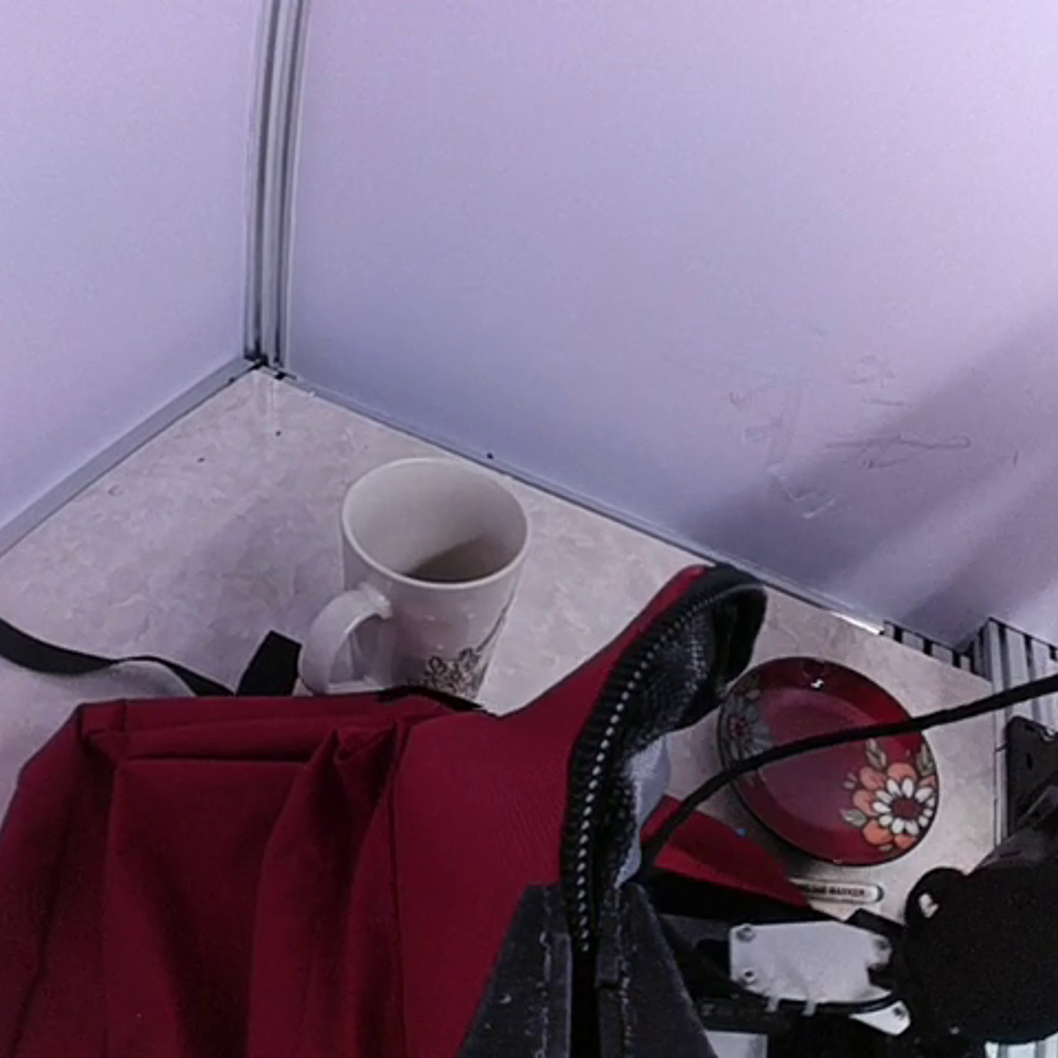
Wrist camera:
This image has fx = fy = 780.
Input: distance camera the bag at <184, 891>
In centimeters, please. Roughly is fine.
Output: 31 centimeters
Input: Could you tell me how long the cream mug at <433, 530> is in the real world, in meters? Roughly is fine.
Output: 0.12 meters
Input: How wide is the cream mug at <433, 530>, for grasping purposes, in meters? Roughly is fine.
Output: 0.08 meters
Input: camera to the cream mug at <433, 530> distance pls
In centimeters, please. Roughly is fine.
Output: 42 centimeters
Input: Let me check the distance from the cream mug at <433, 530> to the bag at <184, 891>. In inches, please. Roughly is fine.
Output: 9 inches
